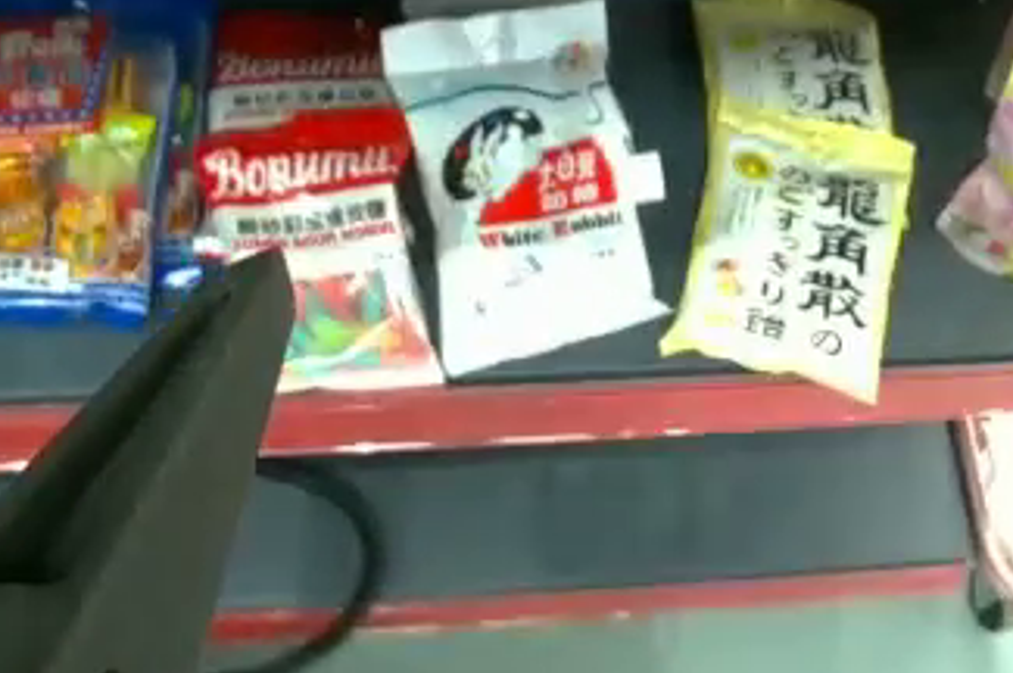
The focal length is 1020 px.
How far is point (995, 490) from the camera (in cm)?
102.7
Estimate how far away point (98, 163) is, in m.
0.590
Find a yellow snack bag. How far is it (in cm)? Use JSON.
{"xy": [802, 222], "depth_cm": 64.1}
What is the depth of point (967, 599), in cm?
107.5
